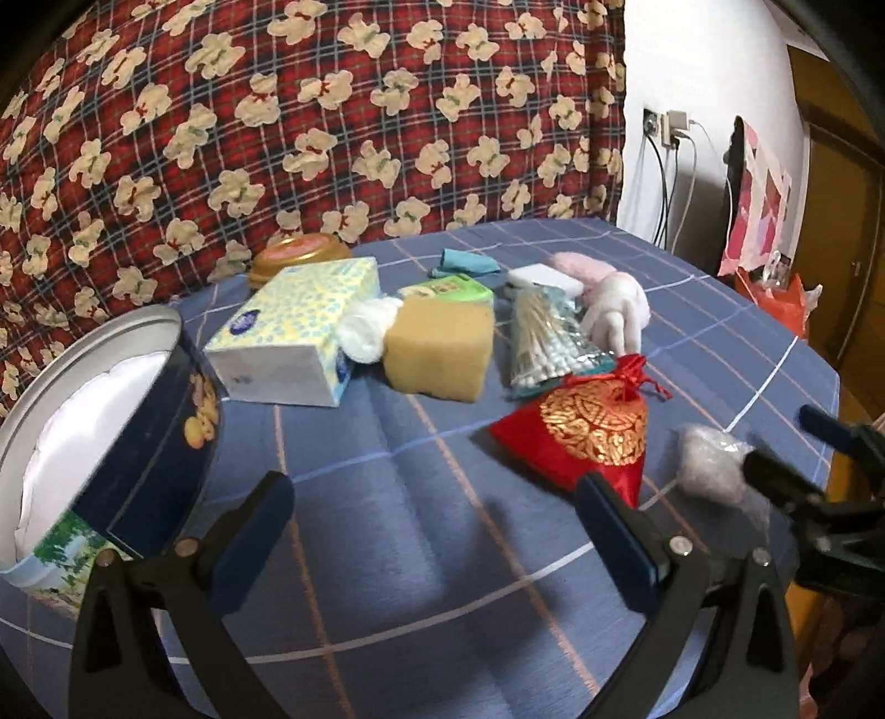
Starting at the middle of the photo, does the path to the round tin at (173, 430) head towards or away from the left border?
towards
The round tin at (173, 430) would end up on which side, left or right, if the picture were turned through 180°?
right
